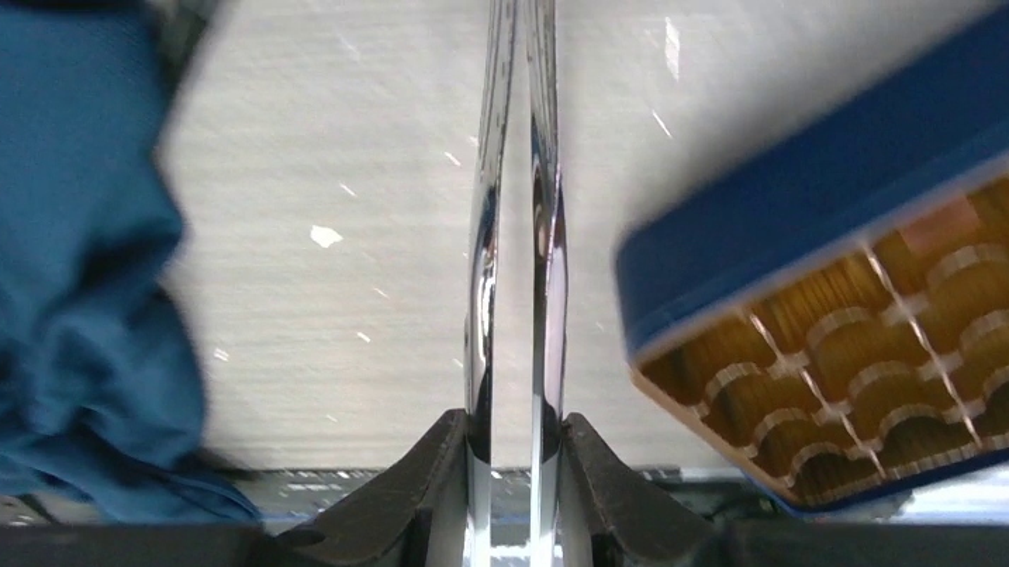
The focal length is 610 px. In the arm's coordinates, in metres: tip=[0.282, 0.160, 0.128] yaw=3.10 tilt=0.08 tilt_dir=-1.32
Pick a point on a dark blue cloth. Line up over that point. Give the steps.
Dark blue cloth: pixel (68, 386)
Spot straight below the gripper: (520, 167)
Offset right in the image ~ -0.213 m
Offset up in the image ~ -0.099 m
Image right, in the arm's axes = (cos(yaw), sin(yaw)) = (cos(3.10), sin(3.10)) = (-0.999, 0.042)
Image up, in the arm's axes = (-sin(yaw), cos(yaw)) = (-0.042, -0.999)
Move = offset right * image right + offset up * image up = -0.213 * (-0.999, 0.042) + (-0.099) * (-0.042, -0.999) = (0.217, 0.090) m
Goal = tip + move = (0.282, 0.160) + (0.217, 0.090) = (0.499, 0.250) m
Distance to move = sqrt(0.217**2 + 0.090**2) = 0.235 m
Already lined up (within 0.02 m)? 0.235 >= 0.02, so no
